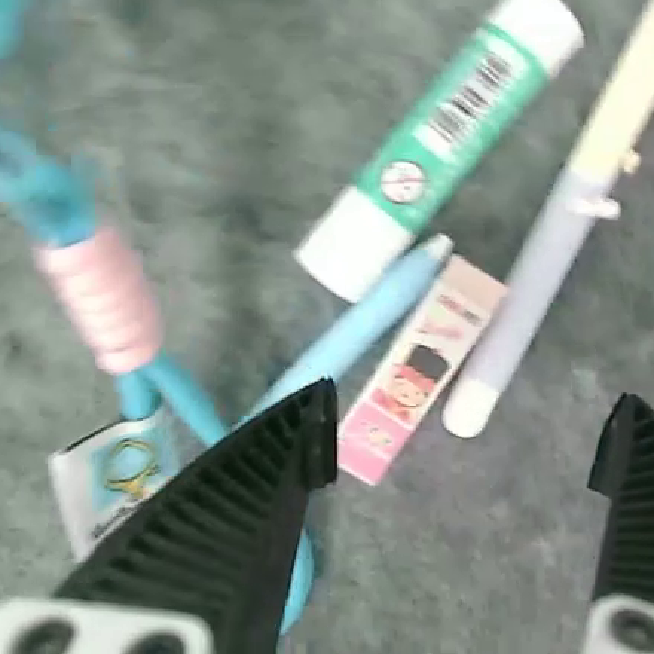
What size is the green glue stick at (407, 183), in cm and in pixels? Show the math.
Actual size ≈ 8.6 cm
Edges: (323, 284), (560, 0)
Apparent size = √((560 − 323)² + (284 − 0)²) = 370 px
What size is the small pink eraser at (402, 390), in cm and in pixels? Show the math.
Actual size ≈ 6.0 cm
Edges: (349, 472), (481, 270)
Apparent size = √((481 − 349)² + (472 − 270)²) = 241 px
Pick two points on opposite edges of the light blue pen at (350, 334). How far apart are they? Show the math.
Actual size ≈ 1.1 cm
Edges: (337, 321), (366, 351)
Apparent size = √((366 − 337)² + (351 − 321)²) = 42 px
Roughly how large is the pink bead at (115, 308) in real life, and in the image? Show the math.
Actual size ≈ 2.9 cm
Edges: (76, 243), (148, 362)
Apparent size = √((148 − 76)² + (362 − 243)²) = 139 px
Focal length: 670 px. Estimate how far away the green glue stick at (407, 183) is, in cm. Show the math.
Distance from the camera = focal length × actual size / apparent size = 670 × 8.6 / 370 = 15.6 cm
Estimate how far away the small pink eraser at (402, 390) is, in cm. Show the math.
Distance from the camera = focal length × actual size / apparent size = 670 × 6.0 / 241 = 16.7 cm
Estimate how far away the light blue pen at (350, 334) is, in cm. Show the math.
Distance from the camera = focal length × actual size / apparent size = 670 × 1.1 / 42 = 17.5 cm
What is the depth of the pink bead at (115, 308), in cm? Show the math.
Distance from the camera = focal length × actual size / apparent size = 670 × 2.9 / 139 = 14.0 cm
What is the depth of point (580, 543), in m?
0.19
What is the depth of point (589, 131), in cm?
16.5
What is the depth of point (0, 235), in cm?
17.3
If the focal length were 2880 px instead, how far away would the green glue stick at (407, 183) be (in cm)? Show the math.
Distance from the camera = focal length × actual size / apparent size = 2880 × 8.6 / 370 = 66.9 cm
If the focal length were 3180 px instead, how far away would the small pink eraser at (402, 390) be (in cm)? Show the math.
Distance from the camera = focal length × actual size / apparent size = 3180 × 6.0 / 241 = 79.2 cm
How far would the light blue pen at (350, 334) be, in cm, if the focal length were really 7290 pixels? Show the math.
Distance from the camera = focal length × actual size / apparent size = 7290 × 1.1 / 42 = 190.9 cm
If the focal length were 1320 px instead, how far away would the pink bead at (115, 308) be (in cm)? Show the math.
Distance from the camera = focal length × actual size / apparent size = 1320 × 2.9 / 139 = 27.5 cm
